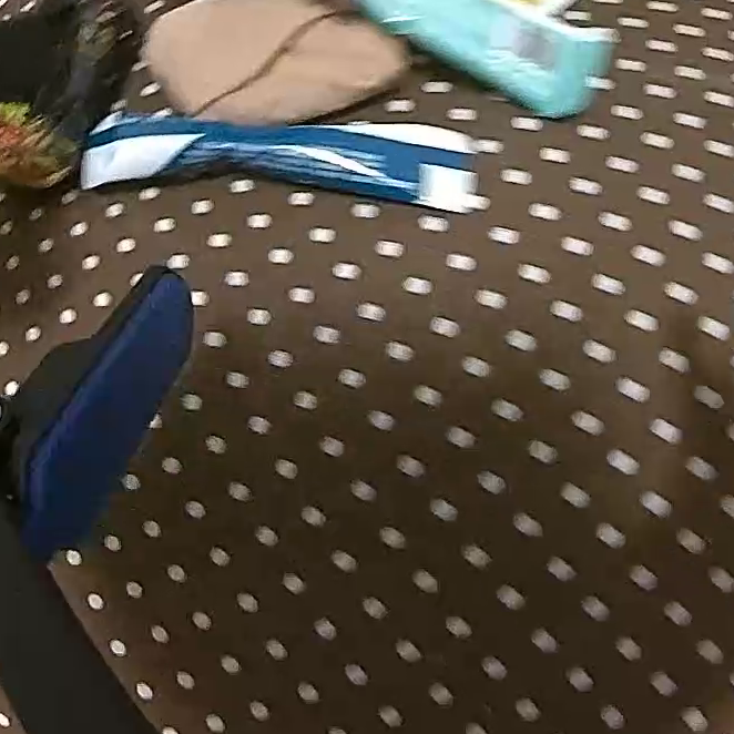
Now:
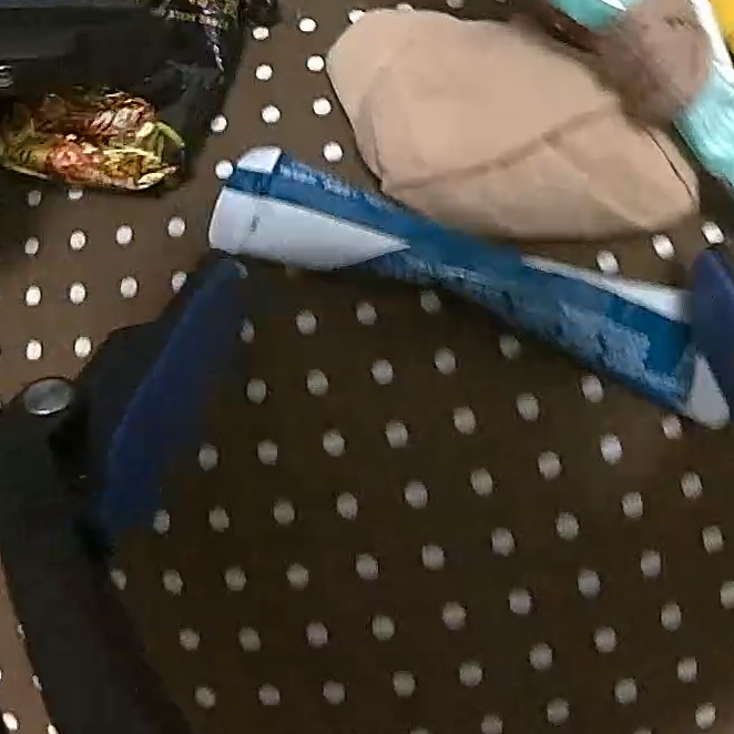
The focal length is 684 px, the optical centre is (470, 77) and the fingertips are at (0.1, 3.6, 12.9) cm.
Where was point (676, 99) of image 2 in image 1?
out of view
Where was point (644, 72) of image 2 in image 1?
out of view
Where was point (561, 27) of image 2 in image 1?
out of view
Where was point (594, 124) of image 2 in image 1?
[312, 30]
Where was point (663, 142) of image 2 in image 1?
[365, 26]
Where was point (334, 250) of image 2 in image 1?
[156, 156]
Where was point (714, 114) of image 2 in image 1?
out of view
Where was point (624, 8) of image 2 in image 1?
out of view
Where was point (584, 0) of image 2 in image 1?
out of view
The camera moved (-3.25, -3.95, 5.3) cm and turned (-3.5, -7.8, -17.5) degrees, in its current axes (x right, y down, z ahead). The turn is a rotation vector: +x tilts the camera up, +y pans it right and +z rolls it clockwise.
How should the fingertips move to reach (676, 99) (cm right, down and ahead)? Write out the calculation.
Match in image 1: out of view, so can't triangulate
Estimated depth ≈ 11.3 cm
Right of the camera = (x - centre x) * depth / focal length = (676 - 470) * 11.3 / 684 = 3.4 cm
Down from the camera = (y - centre y) * depth / focal length = (99 - 77) * 11.3 / 684 = 0.4 cm
From the fingertips = (right, down, depth) - fingertips = (3.4, 0.4, 11.3) - (0.1, 3.6, 12.9) = (3.3, -3.2, -1.6) cm
Would closing now pinch that exact spot? no
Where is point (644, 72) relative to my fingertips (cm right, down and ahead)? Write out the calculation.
Match in image 1: out of view, so can't triangulate
Estimated depth ≈ 11.3 cm
Right of the camera = (x - centre x) * depth / focal length = (644 - 470) * 11.3 / 684 = 2.9 cm
Down from the camera = (y - centre y) * depth / focal length = (72 - 77) * 11.3 / 684 = -0.1 cm
From the fingertips = (right, down, depth) - fingertips = (2.9, -0.1, 11.3) - (0.1, 3.6, 12.9) = (2.8, -3.7, -1.6) cm
Would closing now pinch that exact spot? no
